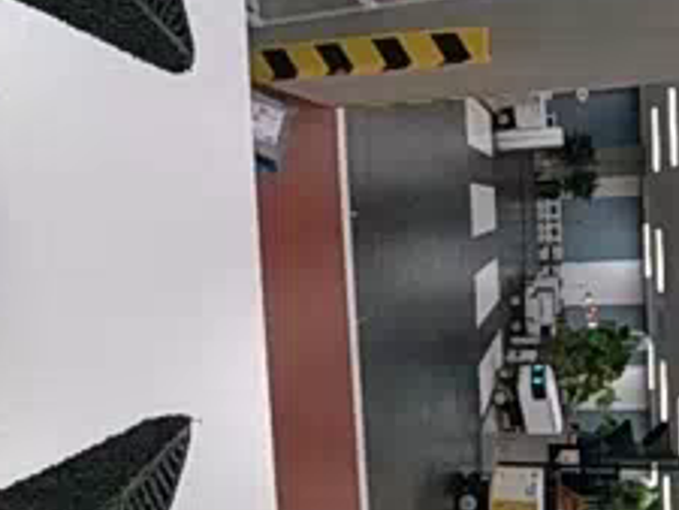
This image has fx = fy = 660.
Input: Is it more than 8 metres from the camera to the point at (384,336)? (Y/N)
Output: N.
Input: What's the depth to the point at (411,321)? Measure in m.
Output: 4.29
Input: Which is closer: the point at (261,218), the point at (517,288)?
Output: point at (261,218)
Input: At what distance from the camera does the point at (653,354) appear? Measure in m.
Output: 9.98
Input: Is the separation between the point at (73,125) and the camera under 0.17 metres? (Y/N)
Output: N.
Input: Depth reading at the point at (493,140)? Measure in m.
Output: 8.63
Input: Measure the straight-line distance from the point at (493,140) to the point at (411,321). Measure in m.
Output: 5.04
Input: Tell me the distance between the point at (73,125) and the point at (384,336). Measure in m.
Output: 3.50
